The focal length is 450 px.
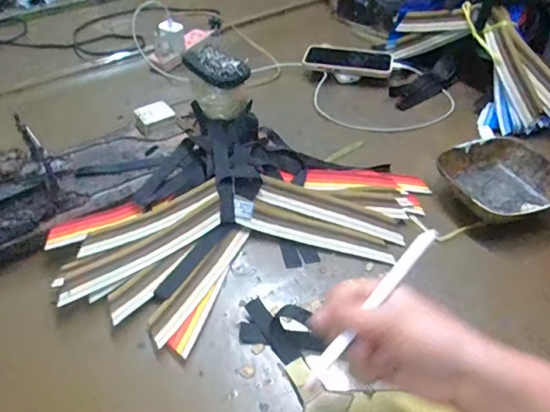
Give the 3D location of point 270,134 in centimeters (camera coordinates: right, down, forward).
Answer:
(-0.7, -9.4, 59.8)

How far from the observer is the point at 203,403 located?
0.378 metres

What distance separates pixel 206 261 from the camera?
0.485m

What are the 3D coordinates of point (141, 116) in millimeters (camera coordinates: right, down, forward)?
(-187, -126, 634)

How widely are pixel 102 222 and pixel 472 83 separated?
61.1 centimetres

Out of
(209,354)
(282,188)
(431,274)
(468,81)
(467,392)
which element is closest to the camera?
(467,392)

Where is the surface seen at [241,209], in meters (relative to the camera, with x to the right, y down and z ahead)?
(-0.039, 0.004, 0.520)

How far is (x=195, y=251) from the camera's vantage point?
1.615 ft

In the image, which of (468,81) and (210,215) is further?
(468,81)

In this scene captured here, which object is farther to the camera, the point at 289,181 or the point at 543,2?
the point at 543,2

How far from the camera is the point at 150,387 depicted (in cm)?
38.9

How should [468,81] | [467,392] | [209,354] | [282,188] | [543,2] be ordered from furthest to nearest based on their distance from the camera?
[468,81]
[543,2]
[282,188]
[209,354]
[467,392]

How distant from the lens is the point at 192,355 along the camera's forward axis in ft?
1.342

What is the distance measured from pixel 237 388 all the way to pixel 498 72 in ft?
1.865

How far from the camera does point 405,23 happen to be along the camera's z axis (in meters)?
0.794

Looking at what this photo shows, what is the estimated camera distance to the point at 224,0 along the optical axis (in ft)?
4.341

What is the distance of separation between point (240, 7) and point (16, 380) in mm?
1195

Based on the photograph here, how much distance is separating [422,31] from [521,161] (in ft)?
1.086

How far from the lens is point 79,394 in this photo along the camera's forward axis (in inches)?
15.28

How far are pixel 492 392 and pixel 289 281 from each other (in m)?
0.235

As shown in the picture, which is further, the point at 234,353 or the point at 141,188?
the point at 141,188

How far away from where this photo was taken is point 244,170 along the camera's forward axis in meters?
0.539

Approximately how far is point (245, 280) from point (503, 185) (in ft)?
1.121
